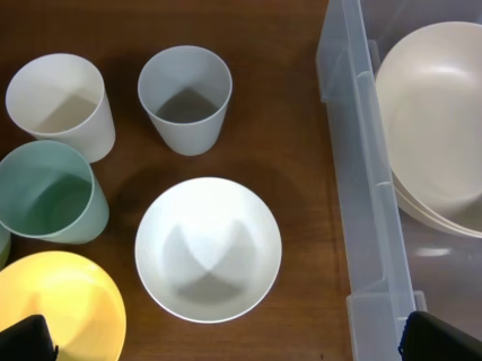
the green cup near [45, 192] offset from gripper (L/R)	17.0 cm to the left
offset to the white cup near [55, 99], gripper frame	16.4 cm to the left, 1.0 cm up, 27.7 cm forward
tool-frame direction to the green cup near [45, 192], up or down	down
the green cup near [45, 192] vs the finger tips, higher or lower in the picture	higher
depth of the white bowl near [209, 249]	34.5 cm
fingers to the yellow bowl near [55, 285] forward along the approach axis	18.9 cm
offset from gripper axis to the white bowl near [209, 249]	2.0 cm to the left, 11.8 cm down
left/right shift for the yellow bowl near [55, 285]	15.6 cm to the left
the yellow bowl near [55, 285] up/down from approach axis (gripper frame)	13.7 cm down
